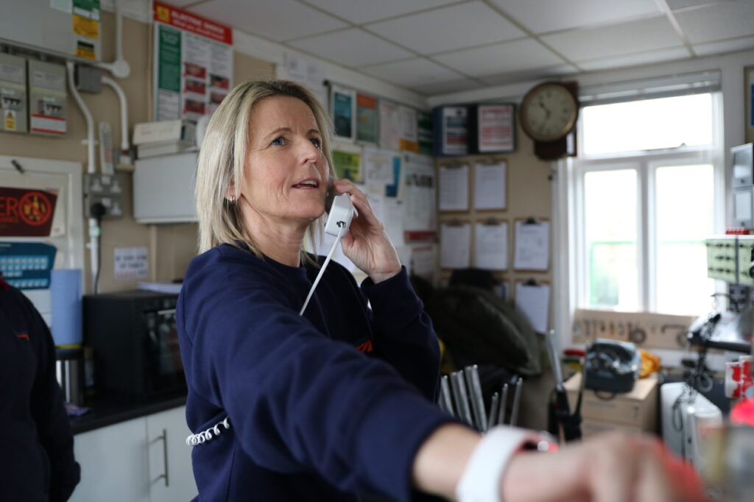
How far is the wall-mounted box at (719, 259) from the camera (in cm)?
211.0
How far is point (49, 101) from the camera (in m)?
2.367
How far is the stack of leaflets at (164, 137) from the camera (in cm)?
253.3
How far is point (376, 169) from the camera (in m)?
4.215
